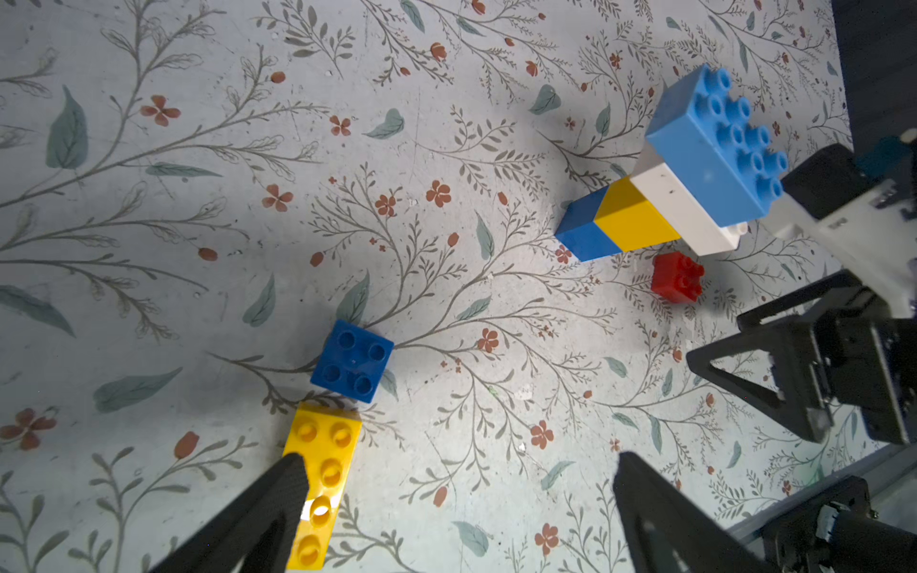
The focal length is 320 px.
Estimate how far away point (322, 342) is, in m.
0.176
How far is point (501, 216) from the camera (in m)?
0.227
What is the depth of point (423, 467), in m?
0.190
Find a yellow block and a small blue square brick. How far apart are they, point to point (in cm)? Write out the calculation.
Yellow block: at (628, 219), depth ≈ 19.0 cm
Small blue square brick: at (355, 355), depth ≈ 16.3 cm
Difference in the image plane ≈ 16.8 cm
Depth difference = 19.0 - 16.3 = 2.7 cm
Total distance = sqrt(difference in the image plane^2 + depth difference^2) = sqrt(16.8^2 + 2.7^2) = 17.0 cm
